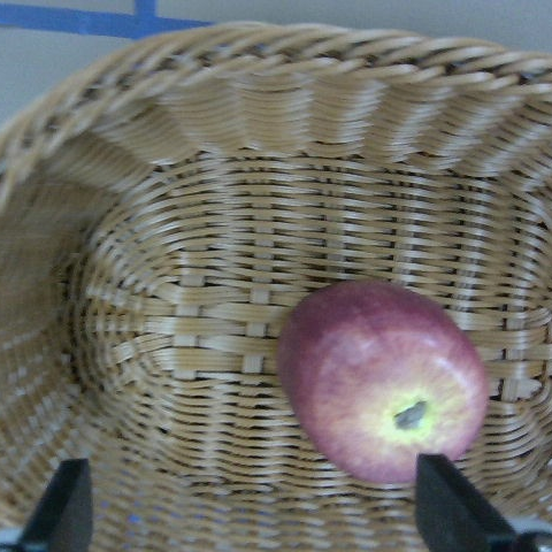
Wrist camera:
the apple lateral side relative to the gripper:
right
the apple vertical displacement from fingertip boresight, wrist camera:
up by 2 centimeters
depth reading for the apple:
18 centimeters
